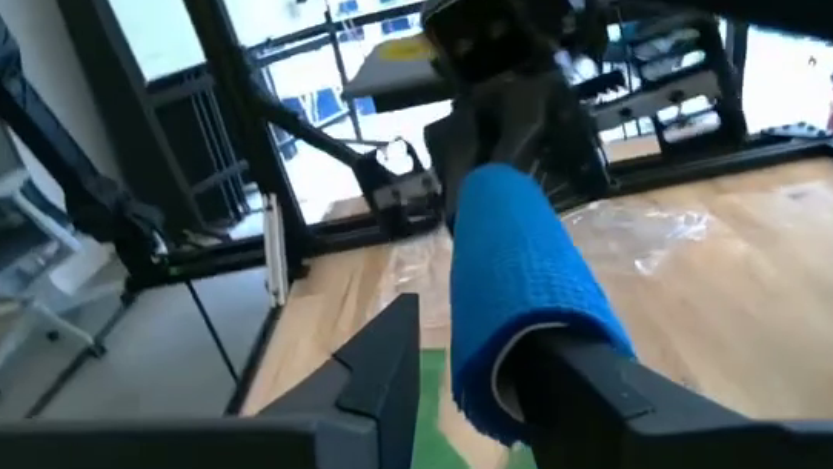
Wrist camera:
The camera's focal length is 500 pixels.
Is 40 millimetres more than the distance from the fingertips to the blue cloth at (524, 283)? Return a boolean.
true
